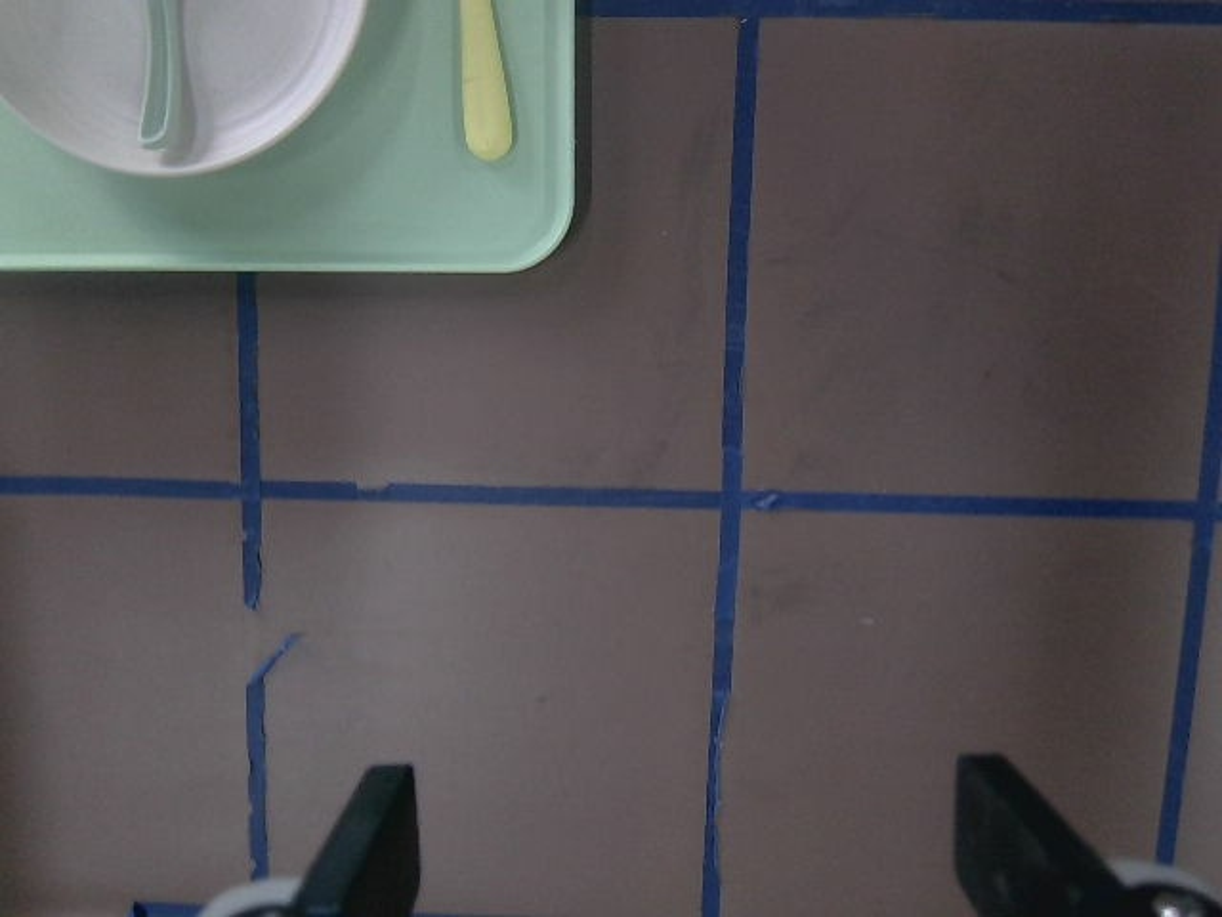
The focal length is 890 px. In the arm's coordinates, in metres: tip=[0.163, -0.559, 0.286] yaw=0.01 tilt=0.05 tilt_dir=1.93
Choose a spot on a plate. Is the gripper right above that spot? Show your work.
Plate: pixel (251, 77)
Going straight down, the gripper lands at: (654, 544)
Error right in the picture: about -0.185 m
Error up in the picture: about 0.228 m
Picture right, in the arm's axes = (cos(yaw), sin(yaw)) = (cos(0.01), sin(0.01)) = (1.000, 0.010)
Picture up, in the arm's axes = (-sin(yaw), cos(yaw)) = (-0.010, 1.000)
Move = error right * picture right + error up * picture up = -0.185 * (1.000, 0.010) + 0.228 * (-0.010, 1.000) = (-0.187, 0.226) m
New position = tip + move = (0.163, -0.559) + (-0.187, 0.226) = (-0.024, -0.333) m
Length of the move = sqrt((-0.187)^2 + 0.226^2) = 0.293 m
Lined up (within 0.02 m)? 0.293 >= 0.02, so no
